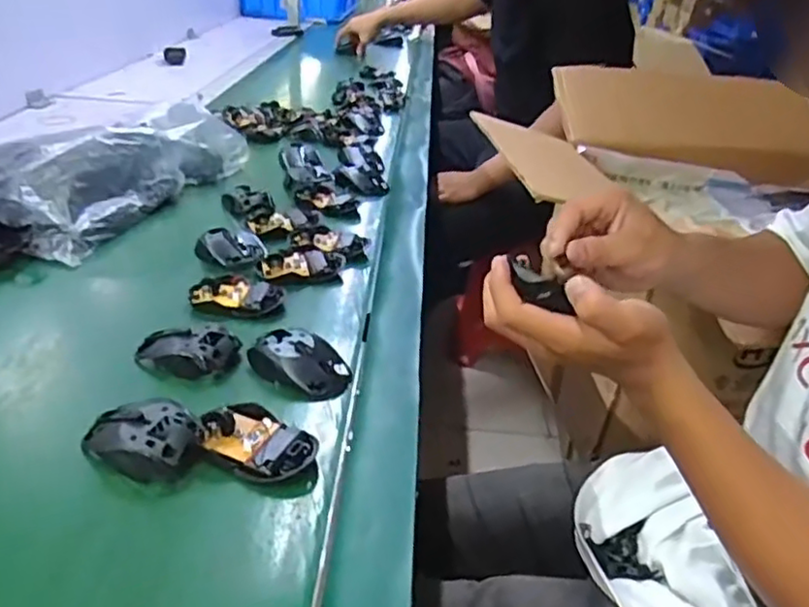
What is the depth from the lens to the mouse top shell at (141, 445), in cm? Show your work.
Edges: (81, 441), (201, 441)
True span across the line of sight ≈ 8.5 cm
Apparent span = 201 - 81 = 120 px
Focal length ≈ 660 px
Distance from the camera = focal length · true span / apparent span = 660 · 8.5 / 120 = 46.8 cm
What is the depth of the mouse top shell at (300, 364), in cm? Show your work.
Edges: (255, 340), (351, 381)
True span across the line of sight ≈ 9.0 cm
Apparent span = √((351 - 255)² + (381 - 340)²) = 104 px
Distance from the camera = focal length · true span / apparent span = 660 · 9.0 / 104 = 57.1 cm
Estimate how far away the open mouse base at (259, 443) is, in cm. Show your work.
Edges: (203, 414), (303, 471)
True span across the line of sight ≈ 8.3 cm
Apparent span = √((303 - 203)² + (471 - 414)²) = 115 px
Distance from the camera = focal length · true span / apparent span = 660 · 8.3 / 115 = 47.6 cm
